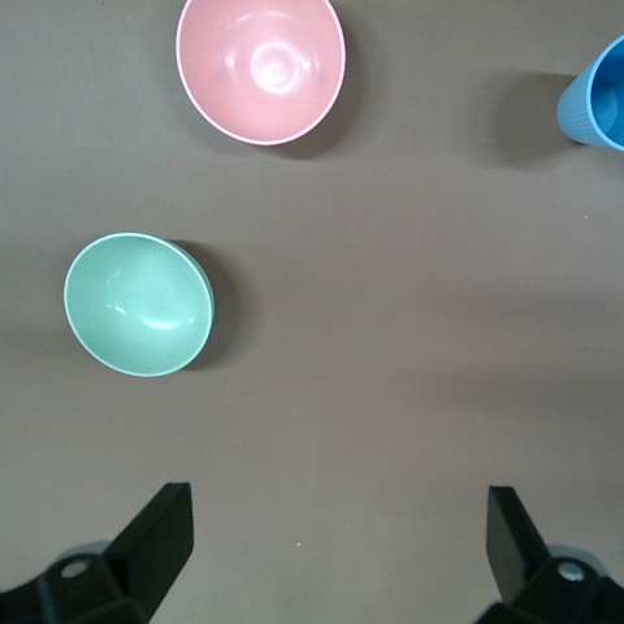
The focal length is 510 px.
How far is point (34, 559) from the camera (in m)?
0.593
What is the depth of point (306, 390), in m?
0.529
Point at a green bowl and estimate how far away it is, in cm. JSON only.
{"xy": [138, 295], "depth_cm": 49.9}
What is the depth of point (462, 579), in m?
0.587
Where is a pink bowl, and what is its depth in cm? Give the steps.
Position in the image: (260, 61)
Endpoints: (180, 72), (343, 72)
Apparent size = 343 - 180 = 163 px
Physical size ≈ 13.2 cm
Distance from the camera = focal length * physical size / apparent size = 510 * 13.2 / 163 = 41.3 cm
